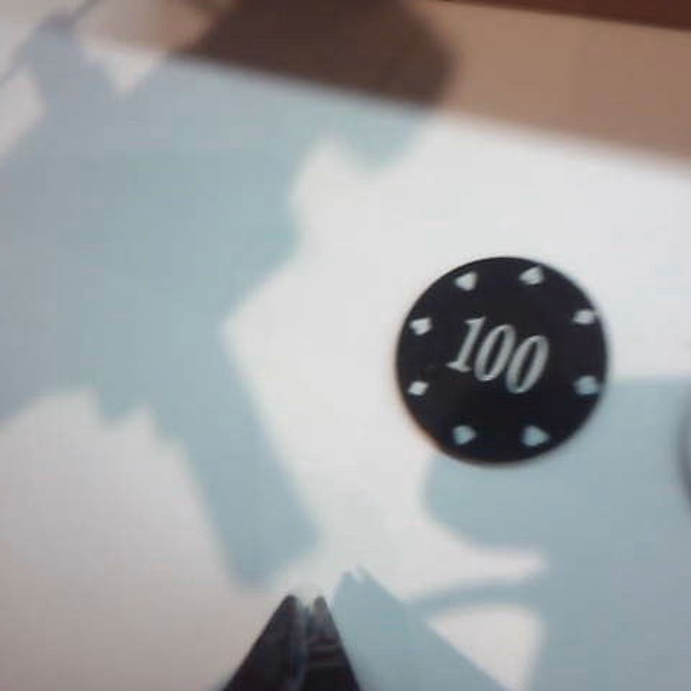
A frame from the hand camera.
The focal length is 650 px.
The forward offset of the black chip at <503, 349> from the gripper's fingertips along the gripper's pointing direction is 0.041 meters.
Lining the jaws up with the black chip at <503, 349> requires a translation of 0.033 meters right and 0.018 meters up.
